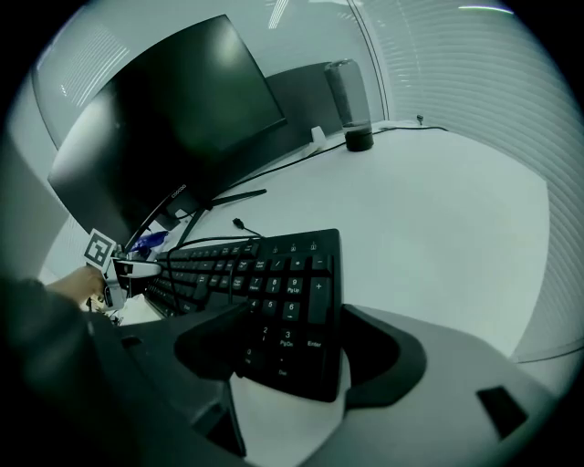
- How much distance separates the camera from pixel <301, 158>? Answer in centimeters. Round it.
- 37 centimeters
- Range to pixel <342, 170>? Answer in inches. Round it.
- 10 inches
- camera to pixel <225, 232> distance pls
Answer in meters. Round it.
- 0.26 meters
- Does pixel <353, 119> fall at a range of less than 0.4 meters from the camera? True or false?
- true
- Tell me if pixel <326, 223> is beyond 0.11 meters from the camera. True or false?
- true
